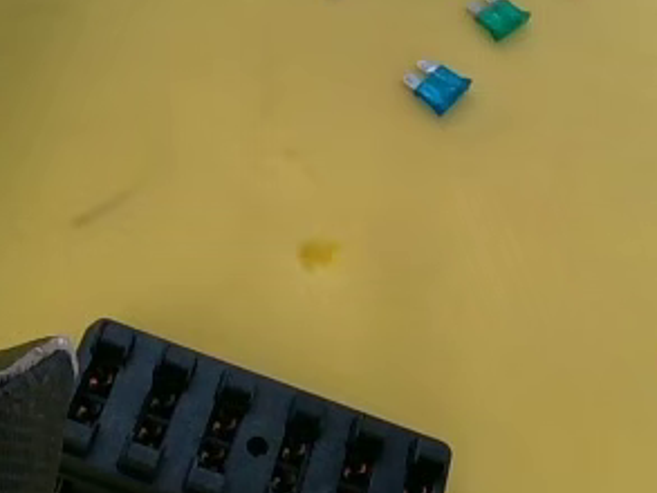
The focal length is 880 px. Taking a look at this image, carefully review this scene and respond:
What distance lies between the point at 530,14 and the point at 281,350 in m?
0.168

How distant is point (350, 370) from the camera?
23.0cm

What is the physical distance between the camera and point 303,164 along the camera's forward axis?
0.262m

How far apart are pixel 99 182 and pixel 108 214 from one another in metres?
0.011

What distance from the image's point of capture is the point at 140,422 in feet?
0.614

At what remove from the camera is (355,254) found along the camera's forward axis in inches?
9.84

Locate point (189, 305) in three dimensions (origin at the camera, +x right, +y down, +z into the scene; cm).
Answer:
(-3.7, 1.6, 22.9)

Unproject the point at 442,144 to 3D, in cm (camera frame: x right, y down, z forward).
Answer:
(3.6, -3.2, 27.9)

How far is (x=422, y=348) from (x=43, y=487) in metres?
0.158

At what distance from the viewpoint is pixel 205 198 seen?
247 mm

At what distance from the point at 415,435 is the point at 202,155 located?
105 millimetres

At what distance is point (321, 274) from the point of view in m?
0.244

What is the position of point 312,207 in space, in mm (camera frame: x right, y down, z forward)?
(-5, -11, 255)

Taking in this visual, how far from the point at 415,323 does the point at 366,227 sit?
33 mm

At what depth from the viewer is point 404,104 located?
0.933 ft

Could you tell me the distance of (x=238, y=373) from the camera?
0.649ft

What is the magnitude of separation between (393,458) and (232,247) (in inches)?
3.03

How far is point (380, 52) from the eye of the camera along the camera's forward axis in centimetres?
29.3
